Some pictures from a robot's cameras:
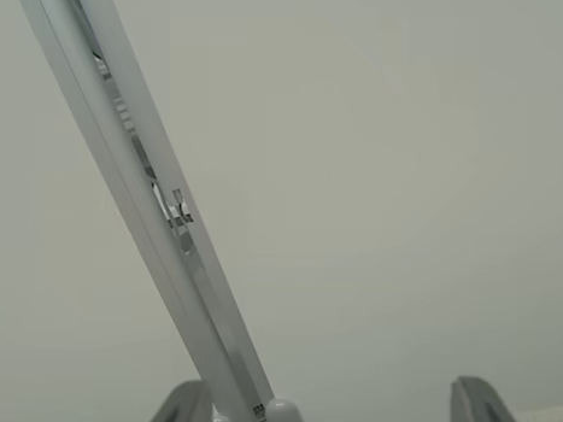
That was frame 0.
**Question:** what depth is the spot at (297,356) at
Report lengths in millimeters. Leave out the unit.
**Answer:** 616

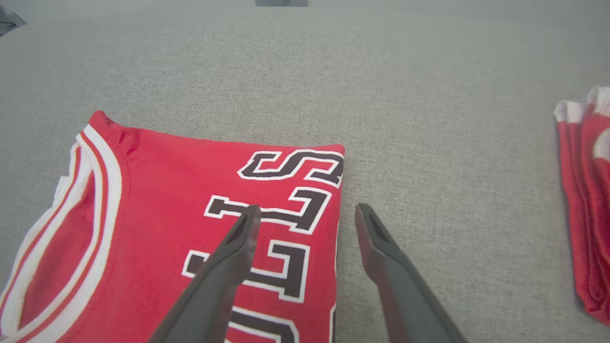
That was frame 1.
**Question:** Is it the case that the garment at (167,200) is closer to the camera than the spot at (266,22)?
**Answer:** yes

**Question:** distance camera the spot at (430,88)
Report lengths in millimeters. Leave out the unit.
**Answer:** 185

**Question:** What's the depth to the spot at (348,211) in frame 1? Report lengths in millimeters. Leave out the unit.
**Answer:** 148

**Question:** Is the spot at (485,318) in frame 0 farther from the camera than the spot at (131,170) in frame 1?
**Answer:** yes

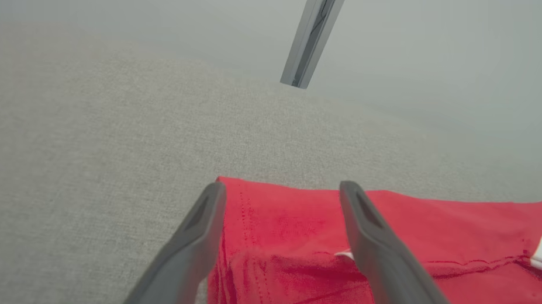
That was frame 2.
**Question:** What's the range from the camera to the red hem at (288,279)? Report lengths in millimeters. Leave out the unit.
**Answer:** 150

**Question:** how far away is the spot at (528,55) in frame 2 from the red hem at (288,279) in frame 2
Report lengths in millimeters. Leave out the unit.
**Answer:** 814

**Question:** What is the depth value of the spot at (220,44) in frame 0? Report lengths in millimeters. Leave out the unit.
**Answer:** 520

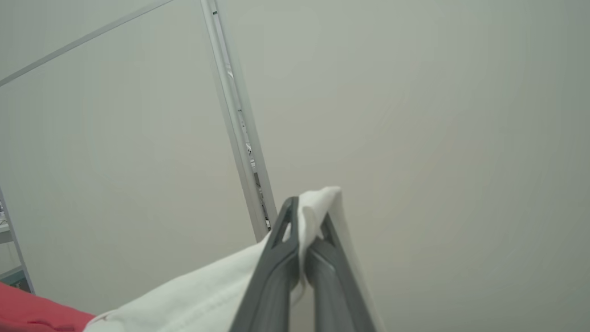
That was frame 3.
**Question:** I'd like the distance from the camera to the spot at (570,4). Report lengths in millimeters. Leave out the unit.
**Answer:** 497

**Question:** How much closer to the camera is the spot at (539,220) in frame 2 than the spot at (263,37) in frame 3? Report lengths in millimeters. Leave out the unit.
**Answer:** 415

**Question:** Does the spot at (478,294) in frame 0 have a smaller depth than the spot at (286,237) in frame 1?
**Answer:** no

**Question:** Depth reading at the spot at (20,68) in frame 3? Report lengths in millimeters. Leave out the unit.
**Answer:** 805

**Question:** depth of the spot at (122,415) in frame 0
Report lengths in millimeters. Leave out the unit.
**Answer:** 661

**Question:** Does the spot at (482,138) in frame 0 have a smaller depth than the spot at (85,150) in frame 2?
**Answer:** no

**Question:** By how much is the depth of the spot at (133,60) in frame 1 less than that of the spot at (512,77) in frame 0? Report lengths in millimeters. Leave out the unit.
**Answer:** 243

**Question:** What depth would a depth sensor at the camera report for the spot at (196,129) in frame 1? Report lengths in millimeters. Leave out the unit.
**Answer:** 192

